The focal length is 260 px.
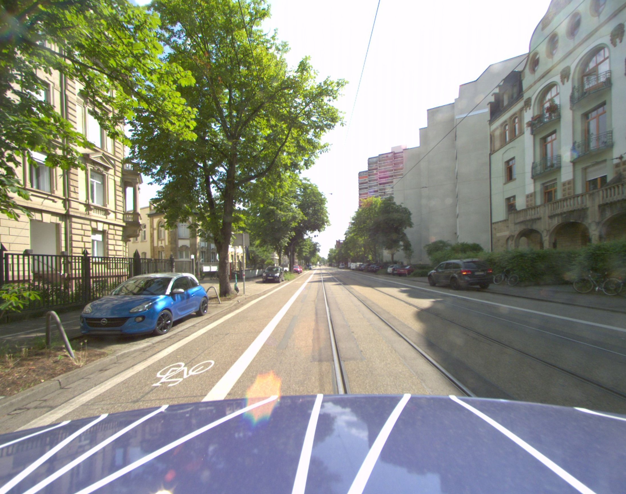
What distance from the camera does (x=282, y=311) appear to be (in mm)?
9562

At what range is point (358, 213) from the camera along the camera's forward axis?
53.4 meters

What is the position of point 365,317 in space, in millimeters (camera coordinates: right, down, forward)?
(1650, 2221, 7882)

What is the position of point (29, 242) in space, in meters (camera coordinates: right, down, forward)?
(-14.23, -0.17, 13.51)

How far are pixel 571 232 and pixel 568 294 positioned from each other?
28.2 feet

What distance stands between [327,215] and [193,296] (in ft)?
107

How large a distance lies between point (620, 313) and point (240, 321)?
11610 millimetres

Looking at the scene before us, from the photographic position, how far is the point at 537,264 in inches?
545

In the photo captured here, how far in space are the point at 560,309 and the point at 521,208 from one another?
678 inches

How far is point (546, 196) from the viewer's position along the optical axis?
64.0 ft

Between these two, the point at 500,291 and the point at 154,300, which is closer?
the point at 154,300

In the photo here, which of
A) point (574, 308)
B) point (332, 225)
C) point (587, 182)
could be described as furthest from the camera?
point (332, 225)

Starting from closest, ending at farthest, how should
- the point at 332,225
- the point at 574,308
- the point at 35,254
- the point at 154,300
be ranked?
the point at 154,300 < the point at 574,308 < the point at 35,254 < the point at 332,225

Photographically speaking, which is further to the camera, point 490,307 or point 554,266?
point 554,266

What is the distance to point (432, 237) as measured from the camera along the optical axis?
40.0 metres

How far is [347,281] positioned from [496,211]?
1617 centimetres

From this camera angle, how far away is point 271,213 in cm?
2838

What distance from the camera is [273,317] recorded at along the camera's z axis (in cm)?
836

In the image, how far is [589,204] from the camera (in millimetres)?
14314

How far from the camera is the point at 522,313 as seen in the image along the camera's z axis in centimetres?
775

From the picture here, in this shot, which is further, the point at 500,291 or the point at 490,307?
the point at 500,291

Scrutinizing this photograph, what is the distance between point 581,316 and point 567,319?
0.83 meters

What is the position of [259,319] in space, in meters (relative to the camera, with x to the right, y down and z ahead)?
(-1.66, 2.34, 8.12)
